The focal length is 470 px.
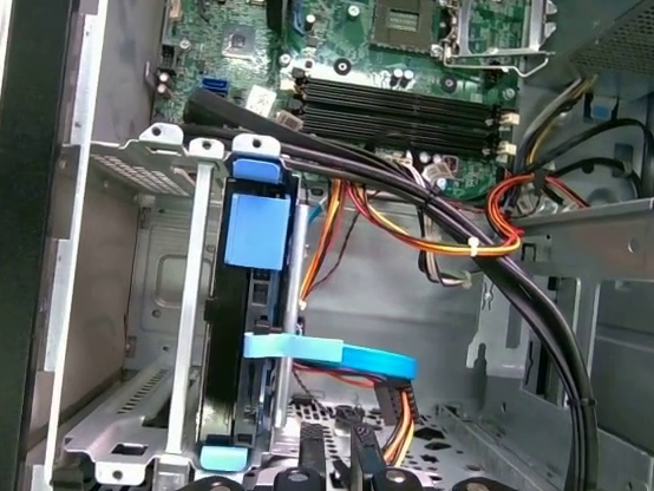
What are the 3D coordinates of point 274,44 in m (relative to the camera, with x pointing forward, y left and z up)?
(0.314, 0.035, 0.134)

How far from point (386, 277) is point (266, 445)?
0.181 m

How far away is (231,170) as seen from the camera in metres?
0.173

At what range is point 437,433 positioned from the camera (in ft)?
0.950

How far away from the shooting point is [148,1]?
0.275m

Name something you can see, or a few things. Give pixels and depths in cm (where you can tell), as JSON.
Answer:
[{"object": "cables", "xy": [522, 312]}, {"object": "board", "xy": [383, 43], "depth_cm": 32.2}, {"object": "disk", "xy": [255, 229], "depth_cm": 17.0}]

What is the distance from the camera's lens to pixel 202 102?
244mm

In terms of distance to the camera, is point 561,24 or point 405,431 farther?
point 561,24

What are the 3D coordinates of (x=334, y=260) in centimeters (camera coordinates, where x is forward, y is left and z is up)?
(33.3, -0.5, -1.1)

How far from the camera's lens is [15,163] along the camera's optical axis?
0.145 metres

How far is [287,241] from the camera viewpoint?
0.182m

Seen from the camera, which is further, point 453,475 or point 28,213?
point 453,475

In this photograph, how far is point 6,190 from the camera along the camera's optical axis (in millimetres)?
144

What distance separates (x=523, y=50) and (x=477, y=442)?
0.819 feet

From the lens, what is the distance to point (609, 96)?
350 mm

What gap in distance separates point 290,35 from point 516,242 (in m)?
0.197

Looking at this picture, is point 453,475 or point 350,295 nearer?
point 453,475

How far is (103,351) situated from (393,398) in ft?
0.534
